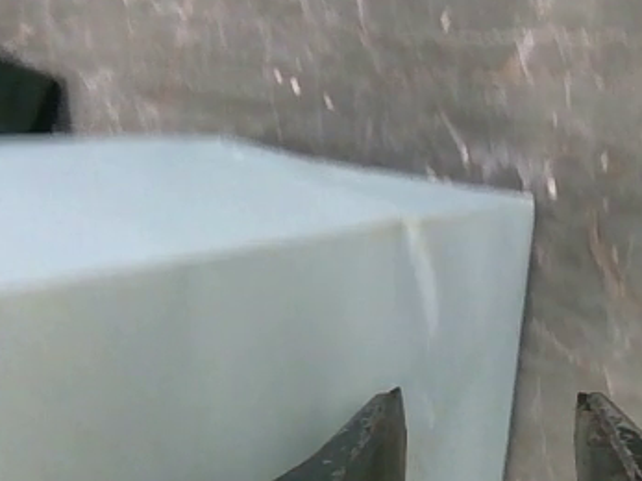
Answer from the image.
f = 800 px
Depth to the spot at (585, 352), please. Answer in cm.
~19.8 cm

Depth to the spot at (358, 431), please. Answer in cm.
~11.9 cm

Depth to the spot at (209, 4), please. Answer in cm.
~27.3 cm

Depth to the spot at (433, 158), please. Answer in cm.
~22.4 cm

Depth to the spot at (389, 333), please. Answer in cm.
~15.7 cm

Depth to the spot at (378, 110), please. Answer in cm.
~23.4 cm

